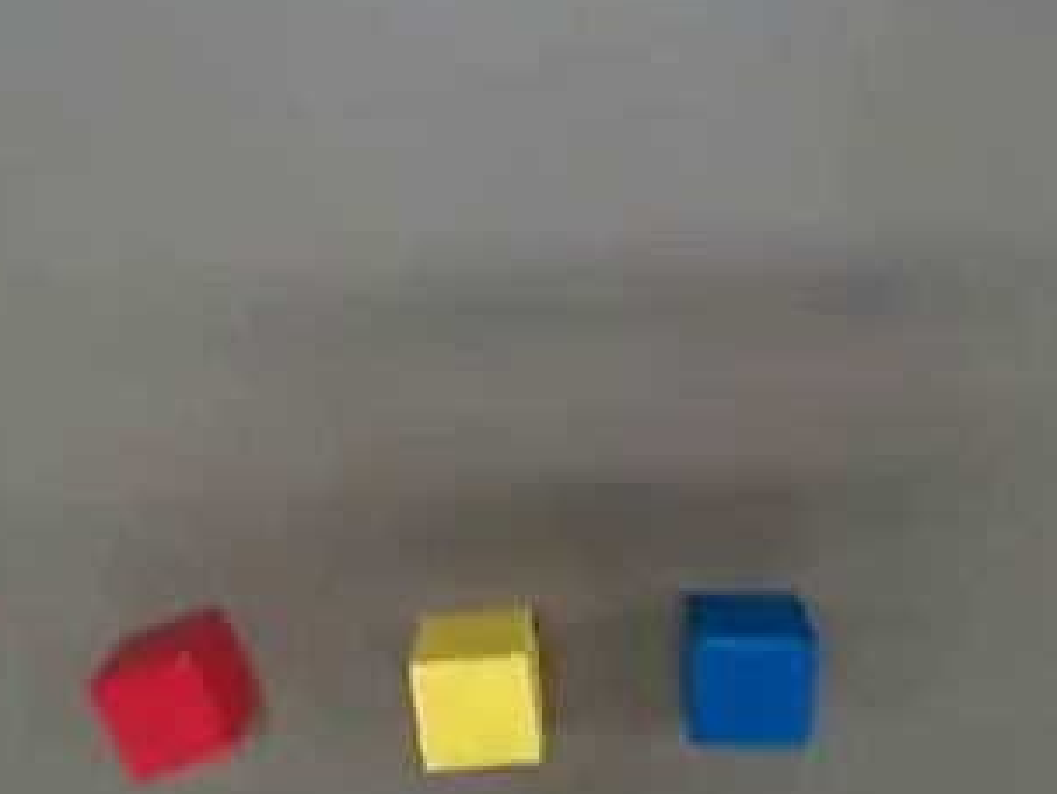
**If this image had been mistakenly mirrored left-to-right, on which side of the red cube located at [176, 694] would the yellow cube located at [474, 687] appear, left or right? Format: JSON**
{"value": "left"}

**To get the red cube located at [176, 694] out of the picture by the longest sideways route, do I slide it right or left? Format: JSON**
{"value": "right"}

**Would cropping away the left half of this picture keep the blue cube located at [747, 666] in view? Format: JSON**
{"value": "yes"}

